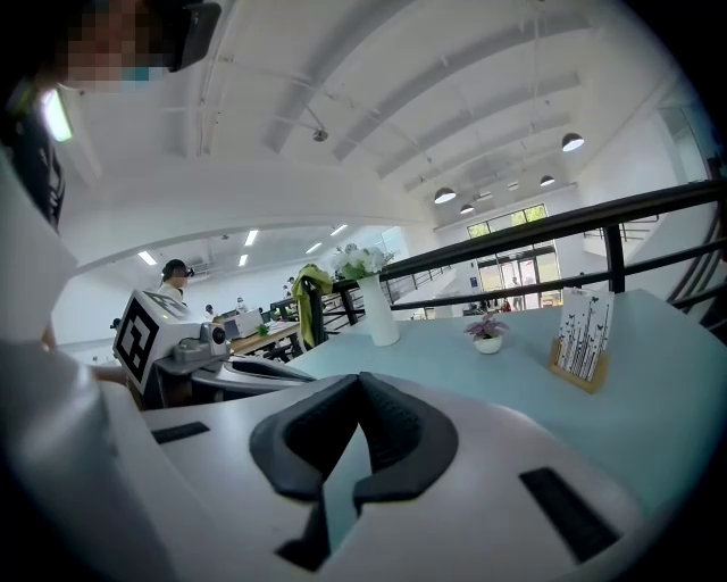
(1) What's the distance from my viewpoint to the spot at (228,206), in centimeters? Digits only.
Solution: 190.6
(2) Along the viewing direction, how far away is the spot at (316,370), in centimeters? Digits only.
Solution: 51.7
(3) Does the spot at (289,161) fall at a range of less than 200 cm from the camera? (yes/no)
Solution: No.
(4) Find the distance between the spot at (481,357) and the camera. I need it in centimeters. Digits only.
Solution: 32.3
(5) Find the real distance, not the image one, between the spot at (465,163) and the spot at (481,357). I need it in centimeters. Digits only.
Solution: 579.3
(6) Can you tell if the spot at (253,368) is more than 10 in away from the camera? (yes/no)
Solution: No.
